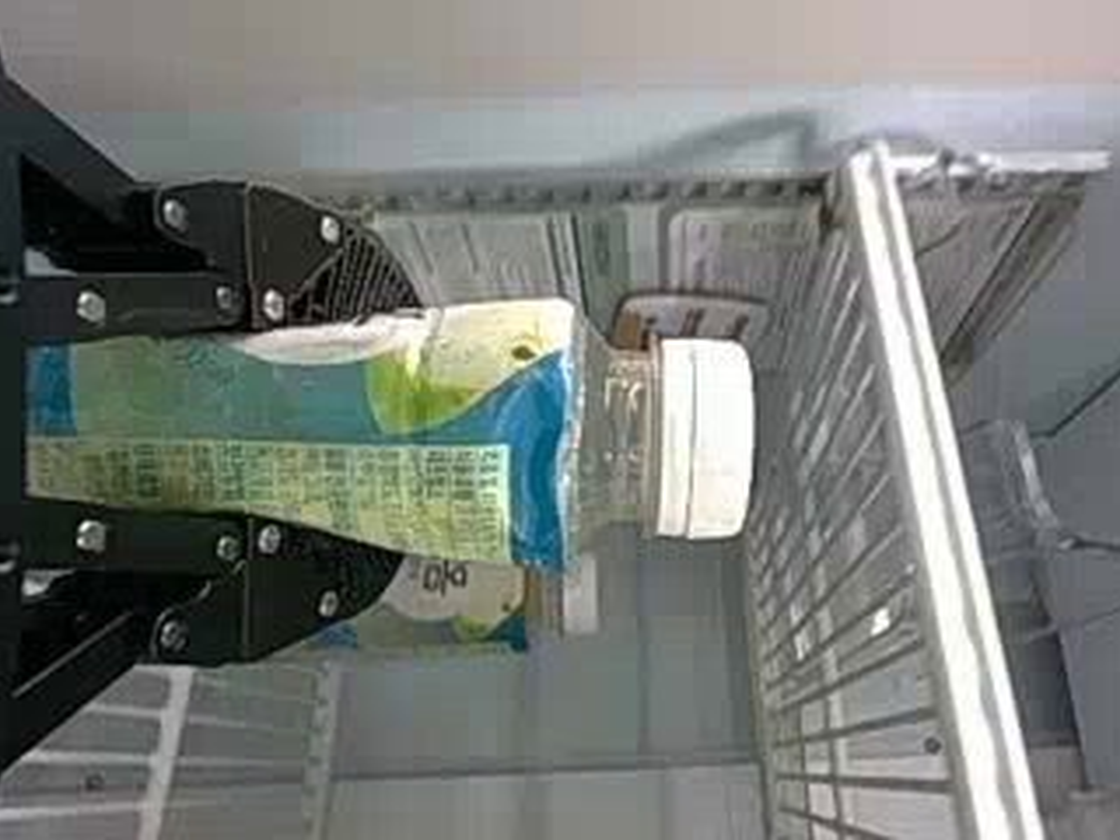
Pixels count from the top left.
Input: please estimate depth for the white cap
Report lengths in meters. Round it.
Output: 0.15
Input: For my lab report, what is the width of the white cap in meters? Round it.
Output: 0.02
